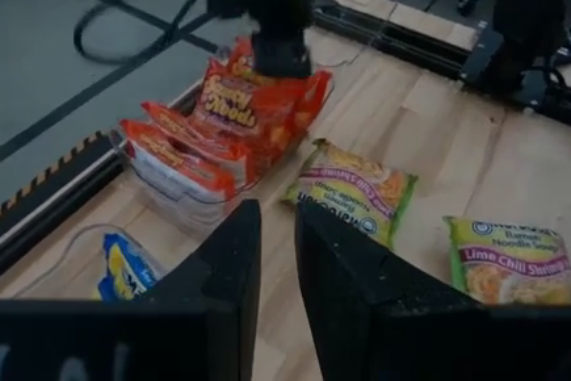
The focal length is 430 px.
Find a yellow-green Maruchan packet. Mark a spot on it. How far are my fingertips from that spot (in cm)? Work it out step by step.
Where the fingertips would meet: pixel (283, 222), depth ≈ 11.0 cm
Yellow-green Maruchan packet: pixel (360, 188), depth ≈ 50.2 cm
Ahead = object depth - fingertip depth = 50.2 - 11.0 = 39.2 cm
Right of the fingertips ≈ 12.7 cm
Down from the fingertips ≈ 2.8 cm
Total distance = √(ahead² + right² + down²) = √(39.2² + 12.7² + 2.8²) = 41.3 cm
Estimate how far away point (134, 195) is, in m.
0.53
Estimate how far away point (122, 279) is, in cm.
36.2
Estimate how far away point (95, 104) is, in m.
1.85
